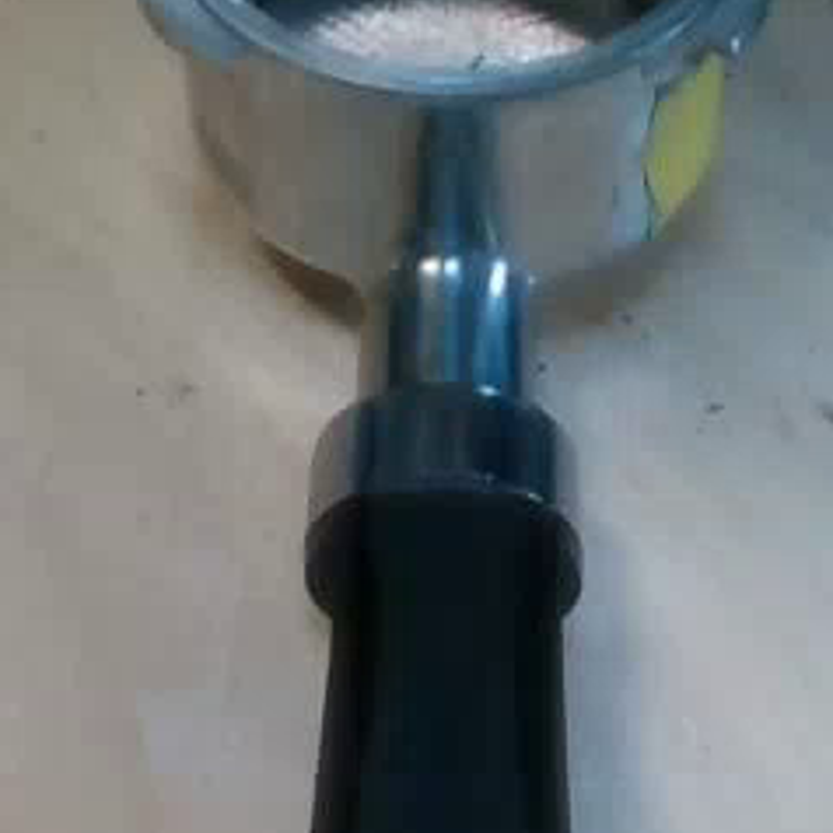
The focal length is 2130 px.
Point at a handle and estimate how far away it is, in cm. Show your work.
Position in the image: (442, 586)
Opposite edges: (323, 743), (561, 743)
Apparent size = 561 - 323 = 238 px
Physical size ≈ 2.0 cm
Depth = focal length * physical size / apparent size = 2130 * 2.0 / 238 = 17.9 cm
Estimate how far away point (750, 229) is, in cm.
24.6
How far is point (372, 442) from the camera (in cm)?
19.8
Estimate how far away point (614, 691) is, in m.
0.210
